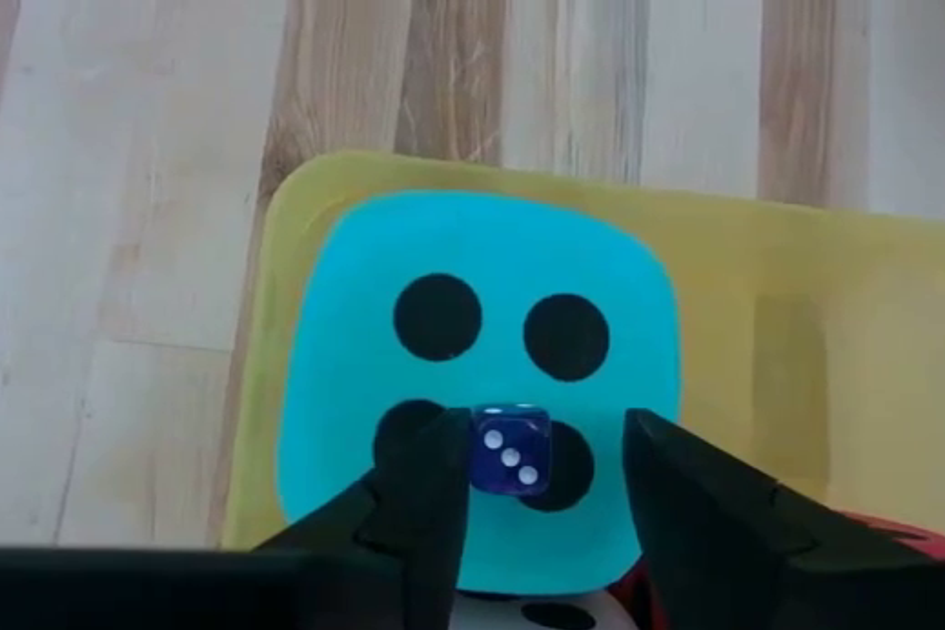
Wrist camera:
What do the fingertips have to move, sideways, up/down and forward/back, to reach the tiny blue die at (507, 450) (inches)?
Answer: left 0.3 inches; down 0.0 inches; back 0.2 inches
